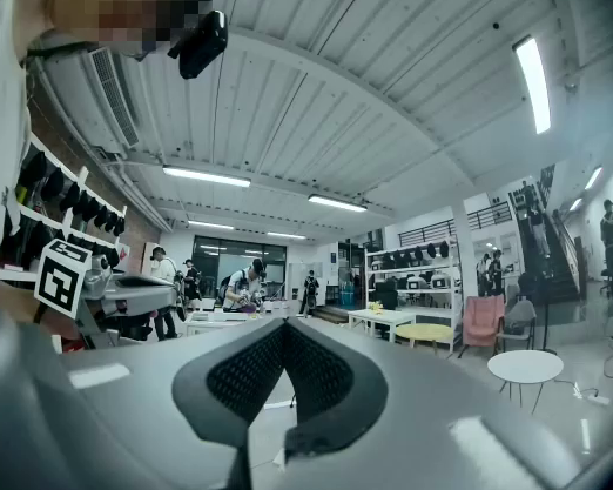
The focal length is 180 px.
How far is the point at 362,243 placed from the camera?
7.122 m

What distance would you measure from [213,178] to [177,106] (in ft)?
3.231

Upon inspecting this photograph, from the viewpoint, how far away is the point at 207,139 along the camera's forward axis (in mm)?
1803

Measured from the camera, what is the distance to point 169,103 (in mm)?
1183

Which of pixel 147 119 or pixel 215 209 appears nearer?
pixel 147 119

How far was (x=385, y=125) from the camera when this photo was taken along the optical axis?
167.1 centimetres

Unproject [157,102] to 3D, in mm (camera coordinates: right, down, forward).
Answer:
(-1509, -1462, 1123)

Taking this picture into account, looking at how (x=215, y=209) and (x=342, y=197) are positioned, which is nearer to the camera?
(x=342, y=197)

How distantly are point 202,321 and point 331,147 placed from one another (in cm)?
245.7

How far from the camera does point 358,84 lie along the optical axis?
1.088 meters

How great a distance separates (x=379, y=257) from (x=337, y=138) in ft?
9.245

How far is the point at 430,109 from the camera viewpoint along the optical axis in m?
1.372

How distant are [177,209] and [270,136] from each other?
127.07 inches

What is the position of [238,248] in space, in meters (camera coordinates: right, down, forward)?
(-2.043, 0.125, 5.144)

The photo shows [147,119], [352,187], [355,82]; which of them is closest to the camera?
[355,82]

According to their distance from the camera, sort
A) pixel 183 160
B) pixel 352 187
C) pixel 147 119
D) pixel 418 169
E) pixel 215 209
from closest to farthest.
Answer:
1. pixel 147 119
2. pixel 183 160
3. pixel 418 169
4. pixel 352 187
5. pixel 215 209

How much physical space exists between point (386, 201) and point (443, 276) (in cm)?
183.7

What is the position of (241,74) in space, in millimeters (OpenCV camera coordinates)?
(-524, -1456, 1067)

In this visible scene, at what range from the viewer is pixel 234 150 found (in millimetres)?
2090

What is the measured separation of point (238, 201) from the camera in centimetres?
366.0

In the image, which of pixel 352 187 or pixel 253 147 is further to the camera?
pixel 352 187

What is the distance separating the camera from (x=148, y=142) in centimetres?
162.5

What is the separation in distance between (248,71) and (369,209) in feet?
10.612
